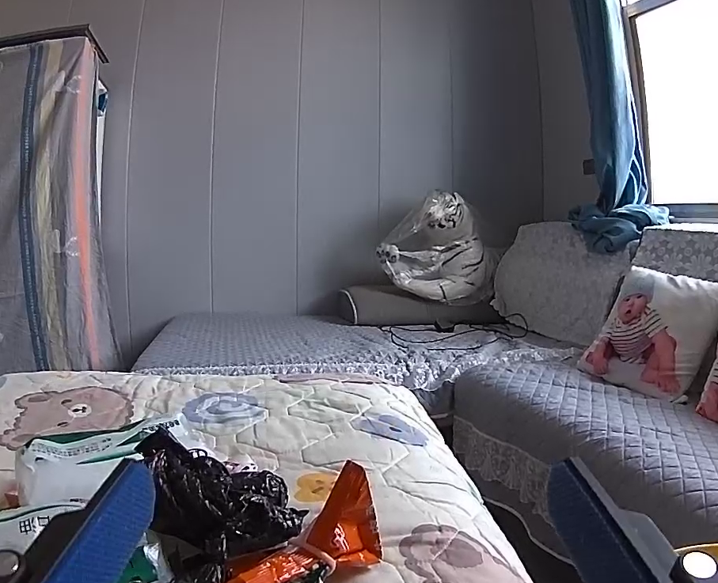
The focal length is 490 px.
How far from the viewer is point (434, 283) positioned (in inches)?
84.52

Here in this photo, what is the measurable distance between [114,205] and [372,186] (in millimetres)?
1224

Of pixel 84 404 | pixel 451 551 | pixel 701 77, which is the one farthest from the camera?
pixel 701 77

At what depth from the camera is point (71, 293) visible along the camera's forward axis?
1.51m

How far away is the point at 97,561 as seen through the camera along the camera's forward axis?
7.4 centimetres

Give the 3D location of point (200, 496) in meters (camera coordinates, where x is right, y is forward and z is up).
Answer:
(-0.096, 0.265, -0.123)

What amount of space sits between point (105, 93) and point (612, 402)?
2.12 meters

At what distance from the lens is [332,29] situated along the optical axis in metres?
2.19

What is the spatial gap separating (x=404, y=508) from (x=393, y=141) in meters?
2.17

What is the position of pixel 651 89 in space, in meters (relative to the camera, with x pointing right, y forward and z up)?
(1.378, 1.862, 0.979)

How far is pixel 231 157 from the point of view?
2131 mm

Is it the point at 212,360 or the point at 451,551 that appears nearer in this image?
the point at 451,551

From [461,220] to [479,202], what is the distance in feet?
1.30

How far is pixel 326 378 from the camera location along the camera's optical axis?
2.427 ft

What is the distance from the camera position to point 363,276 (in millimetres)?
2355

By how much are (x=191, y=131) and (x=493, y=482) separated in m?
1.90

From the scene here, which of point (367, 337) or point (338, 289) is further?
point (338, 289)

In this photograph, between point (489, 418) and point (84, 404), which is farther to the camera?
point (489, 418)

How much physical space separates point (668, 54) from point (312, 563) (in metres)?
2.43

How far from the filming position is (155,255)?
208.1cm

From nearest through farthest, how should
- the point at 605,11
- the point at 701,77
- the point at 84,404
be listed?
1. the point at 84,404
2. the point at 701,77
3. the point at 605,11

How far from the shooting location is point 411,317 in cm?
205.6

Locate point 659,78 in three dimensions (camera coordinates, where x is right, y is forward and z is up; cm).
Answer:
(139.4, 179.9, 101.8)
